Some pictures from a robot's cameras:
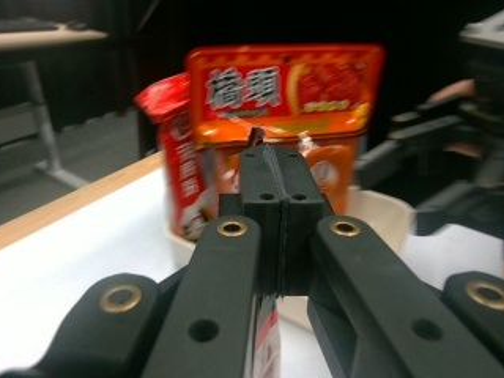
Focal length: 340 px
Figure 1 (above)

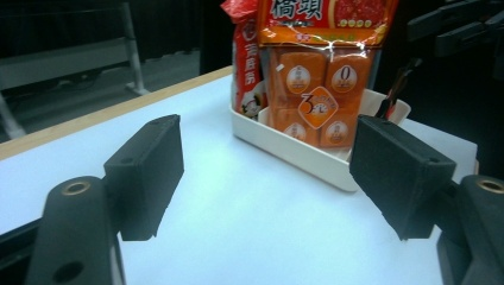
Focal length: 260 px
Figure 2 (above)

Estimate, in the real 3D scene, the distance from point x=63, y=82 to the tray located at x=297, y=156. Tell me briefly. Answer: It comes to 213.9 centimetres.
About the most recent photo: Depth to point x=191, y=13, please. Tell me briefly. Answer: Roughly 243.3 centimetres.
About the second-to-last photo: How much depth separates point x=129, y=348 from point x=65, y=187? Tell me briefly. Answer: Around 165.5 centimetres, I think.
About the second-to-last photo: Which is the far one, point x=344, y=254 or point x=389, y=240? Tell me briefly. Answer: Point x=389, y=240 is further away.
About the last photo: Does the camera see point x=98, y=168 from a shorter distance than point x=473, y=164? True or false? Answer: True
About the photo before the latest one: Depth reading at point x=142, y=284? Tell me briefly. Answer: Somewhere near 6.2 centimetres.
